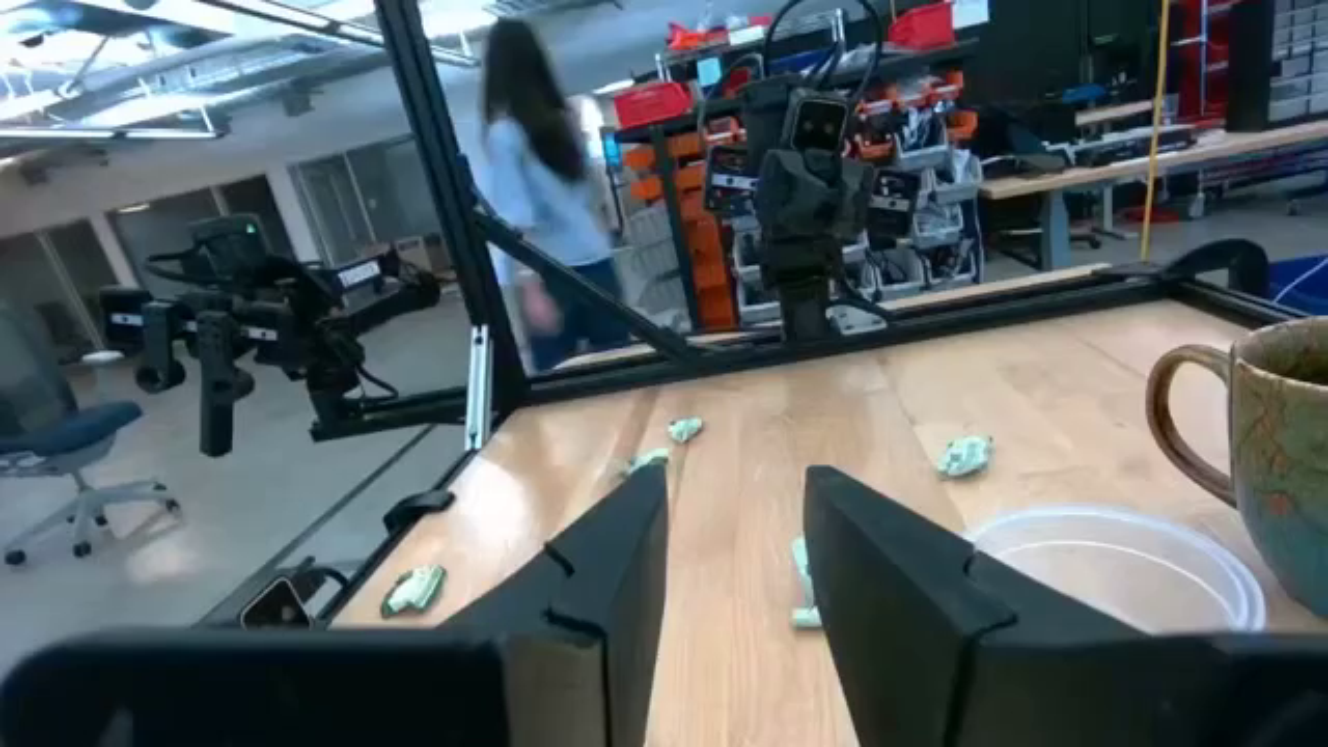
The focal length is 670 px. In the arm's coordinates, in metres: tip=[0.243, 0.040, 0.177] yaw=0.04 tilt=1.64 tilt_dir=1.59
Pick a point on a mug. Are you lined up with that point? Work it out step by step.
Mug: at (1275, 434)
Where the gripper would land if it went straight down: below the picture
Offset right in the picture ≈ 0.209 m
Offset up in the picture ≈ 0.142 m
Picture right, in the arm's axes = (cos(yaw), sin(yaw)) = (cos(0.04), sin(0.04)) = (0.999, 0.040)
Picture up, in the arm's axes = (-sin(yaw), cos(yaw)) = (-0.040, 0.999)
Move = offset right × picture right + offset up × picture up = 0.209 × (0.999, 0.040) + 0.142 × (-0.040, 0.999) = (0.203, 0.150) m
Goal = tip + move = (0.243, 0.040) + (0.203, 0.150) = (0.446, 0.190) m
Distance to move = √(0.203² + 0.150²) = 0.252 m
Lined up (within 0.02 m)? 0.252 ≥ 0.02, so no
